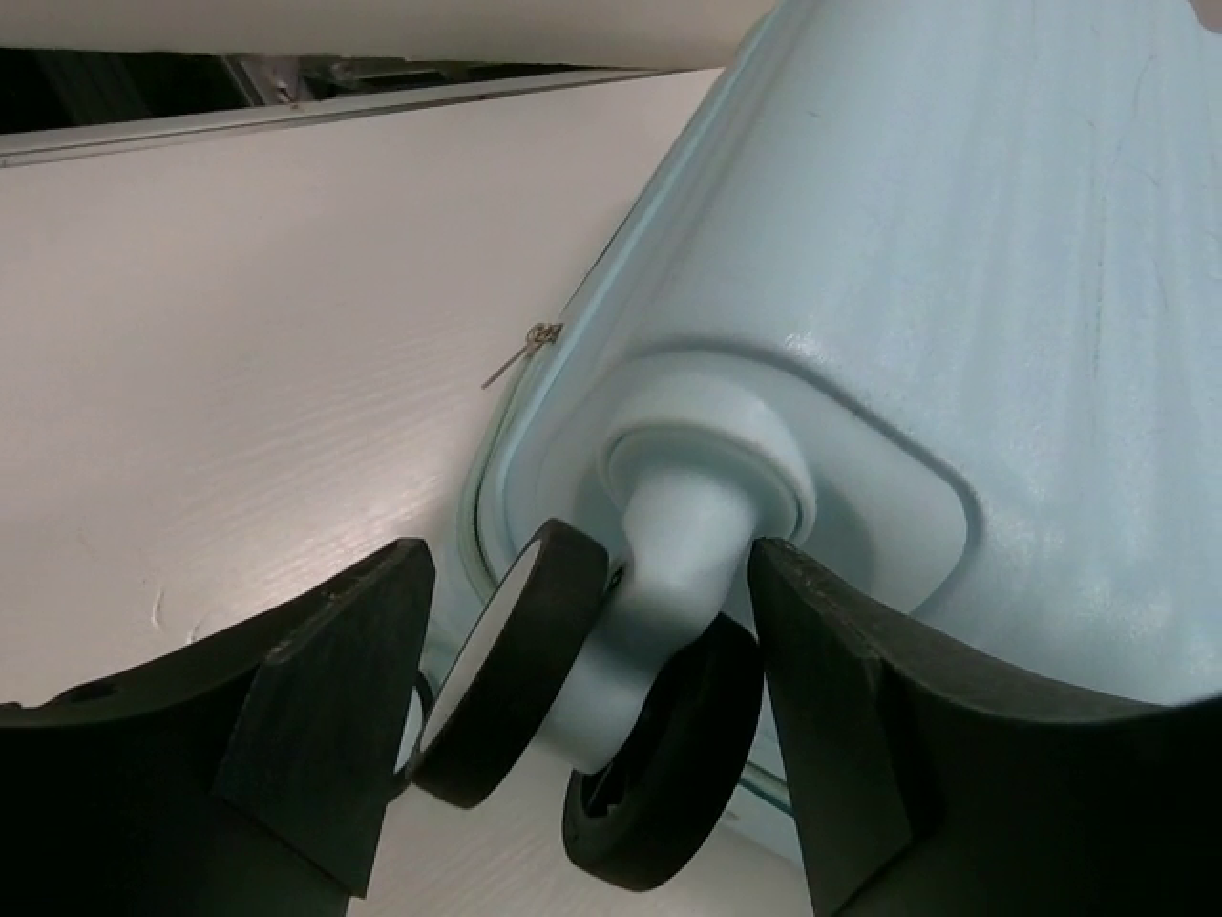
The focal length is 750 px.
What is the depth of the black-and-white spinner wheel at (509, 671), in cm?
12.8
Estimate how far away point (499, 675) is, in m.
0.123
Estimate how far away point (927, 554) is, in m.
0.143
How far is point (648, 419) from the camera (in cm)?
14.0
